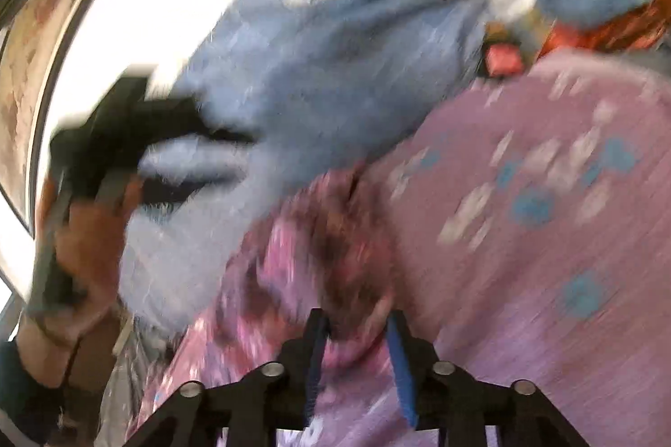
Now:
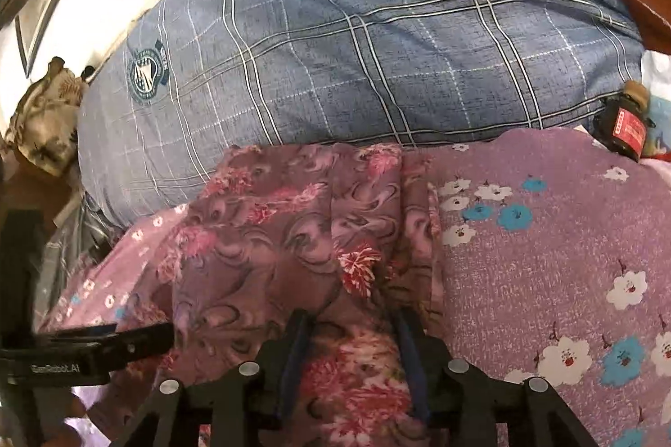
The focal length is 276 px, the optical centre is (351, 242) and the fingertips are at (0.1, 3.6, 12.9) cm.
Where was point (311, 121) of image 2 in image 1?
[292, 179]
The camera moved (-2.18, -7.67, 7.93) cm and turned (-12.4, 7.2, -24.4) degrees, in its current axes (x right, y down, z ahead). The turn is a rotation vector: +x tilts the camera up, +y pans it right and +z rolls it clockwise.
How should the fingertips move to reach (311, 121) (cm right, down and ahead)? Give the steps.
Match in image 1: (292, 179)
Lens distortion: too large to triangulate
Depth ≈ 30.8 cm
Right of the camera ≈ -4.8 cm
Down from the camera ≈ -14.7 cm
Offset = (right, down, depth) − fingertips = (-4.8, -14.7, 30.8) − (0.1, 3.6, 12.9) = (-4.9, -18.3, 17.9) cm
Between the fingers? no
